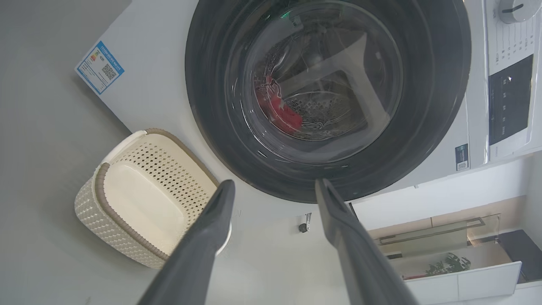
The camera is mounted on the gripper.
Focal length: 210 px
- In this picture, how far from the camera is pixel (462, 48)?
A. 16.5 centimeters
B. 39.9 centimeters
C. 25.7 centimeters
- C
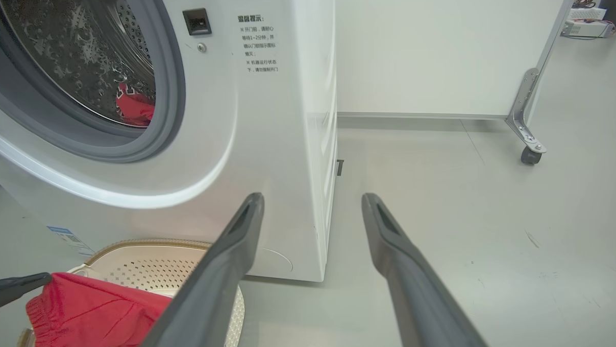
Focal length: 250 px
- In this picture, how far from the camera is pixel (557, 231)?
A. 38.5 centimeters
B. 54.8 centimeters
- B
